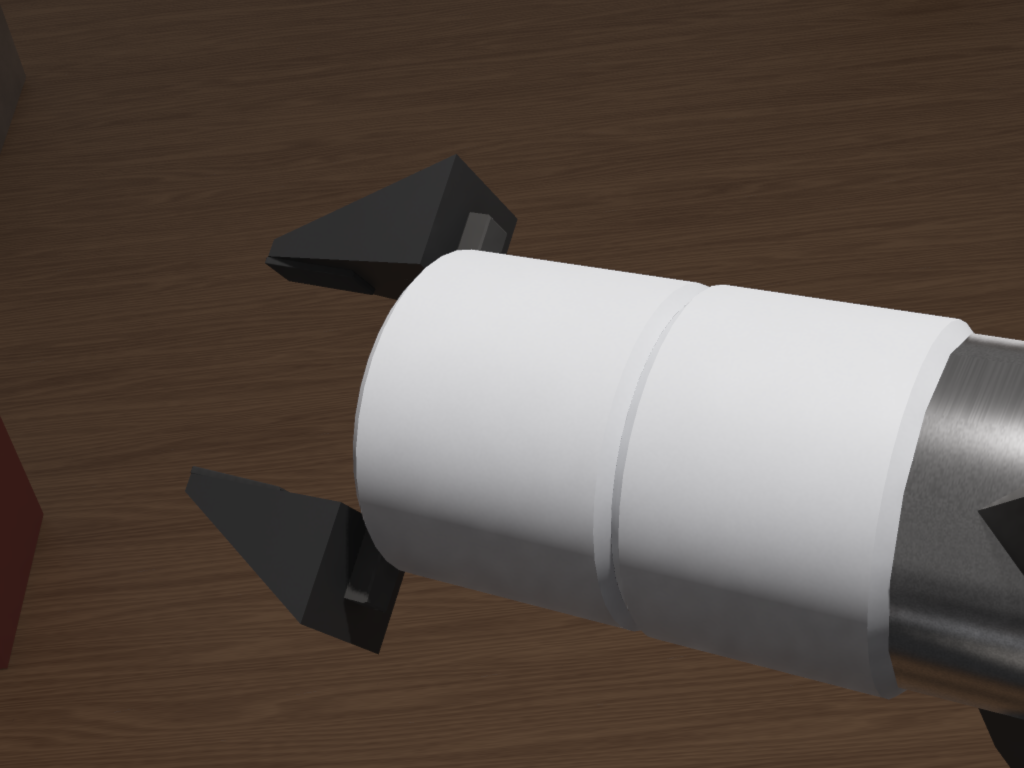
From this vantage point, how far off is the point at (730, 513)? Answer in a sentence. Answer: From the lens, the point at (730, 513) is about 0.29 metres away.
What is the distance between the camera and the point at (733, 185)? Answer in a sentence. Answer: Measured from the camera, the point at (733, 185) is 2.18 metres away.
Let me know whether the point at (526, 139) is farther from the camera than 3 metres. Answer: no
Out of the point at (71, 111) and the point at (442, 301), which one is the farther away? Answer in a sentence. Answer: In this photo, of the point at (71, 111) and the point at (442, 301), the more distant one is the point at (71, 111).
How far apart are the point at (442, 301) and the point at (742, 360) in real space, point to point? Answer in a sentence. Answer: The distance from the point at (442, 301) to the point at (742, 360) is 0.07 metres.
At what distance from the camera does the point at (378, 303) appear? Answer in a sentence. Answer: From the viewpoint of this photo, the point at (378, 303) is 2.07 metres away.
Could you estimate how far the point at (742, 360) is from the camera? Answer in a sentence. Answer: The point at (742, 360) lies at roughly 0.30 metres from the camera.
